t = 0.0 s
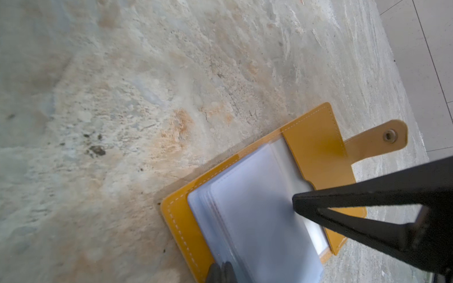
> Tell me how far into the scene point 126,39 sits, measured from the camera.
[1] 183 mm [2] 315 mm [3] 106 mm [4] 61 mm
[3]
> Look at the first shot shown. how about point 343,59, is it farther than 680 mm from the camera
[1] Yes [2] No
[2]
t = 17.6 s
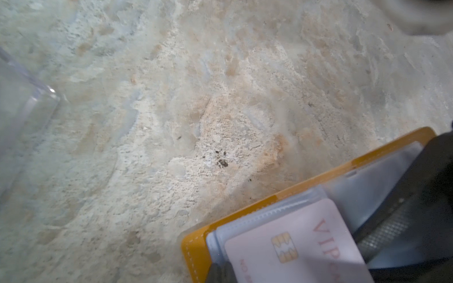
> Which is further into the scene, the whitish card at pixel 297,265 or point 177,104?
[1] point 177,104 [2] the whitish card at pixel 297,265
[1]
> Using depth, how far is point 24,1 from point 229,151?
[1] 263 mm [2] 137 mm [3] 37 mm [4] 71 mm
[2]
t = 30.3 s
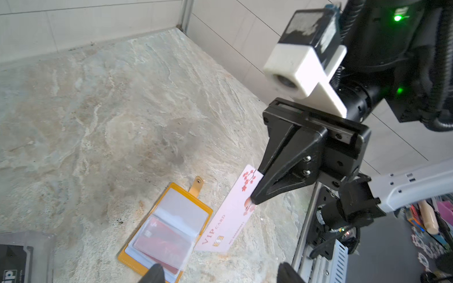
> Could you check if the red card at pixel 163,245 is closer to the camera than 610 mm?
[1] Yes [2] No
[1]
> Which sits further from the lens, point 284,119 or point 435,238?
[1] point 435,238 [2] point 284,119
[1]
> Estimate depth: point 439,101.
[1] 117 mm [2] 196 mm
[2]
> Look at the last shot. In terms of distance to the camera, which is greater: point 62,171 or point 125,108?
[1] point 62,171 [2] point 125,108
[2]
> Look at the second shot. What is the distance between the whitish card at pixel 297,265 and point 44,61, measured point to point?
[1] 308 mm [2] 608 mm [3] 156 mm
[3]
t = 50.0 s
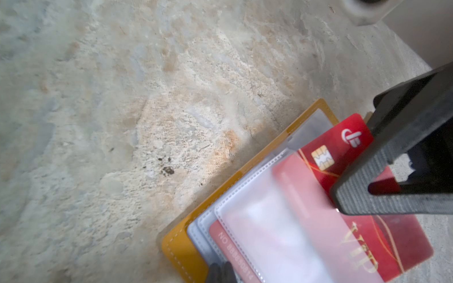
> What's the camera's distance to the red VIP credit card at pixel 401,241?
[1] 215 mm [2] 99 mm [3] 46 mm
[2]
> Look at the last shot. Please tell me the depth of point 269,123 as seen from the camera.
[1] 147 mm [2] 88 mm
[1]
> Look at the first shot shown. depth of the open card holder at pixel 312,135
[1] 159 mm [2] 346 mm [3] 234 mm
[1]
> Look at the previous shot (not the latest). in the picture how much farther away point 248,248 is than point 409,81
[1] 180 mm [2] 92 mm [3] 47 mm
[1]
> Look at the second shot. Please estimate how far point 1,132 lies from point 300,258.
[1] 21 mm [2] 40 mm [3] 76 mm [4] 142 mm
[4]
